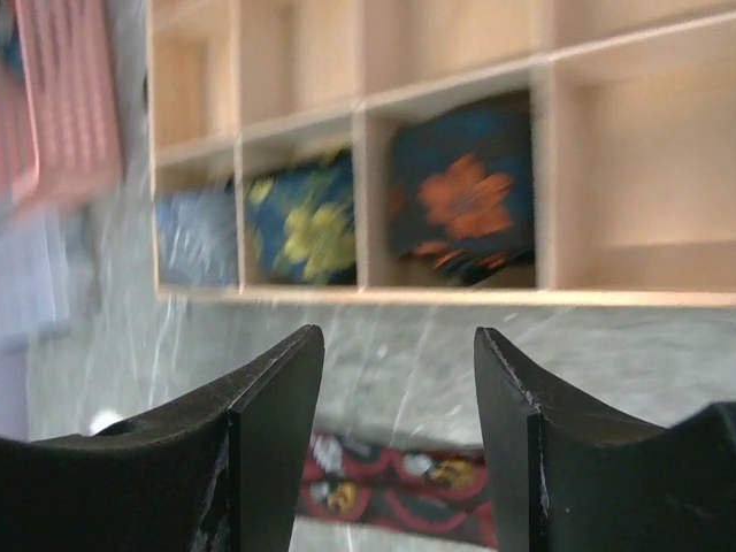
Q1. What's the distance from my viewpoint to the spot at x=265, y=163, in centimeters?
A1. approx. 36.8 centimeters

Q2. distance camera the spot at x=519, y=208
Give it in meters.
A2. approx. 0.228 meters

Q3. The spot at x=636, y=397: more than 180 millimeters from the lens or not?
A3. yes

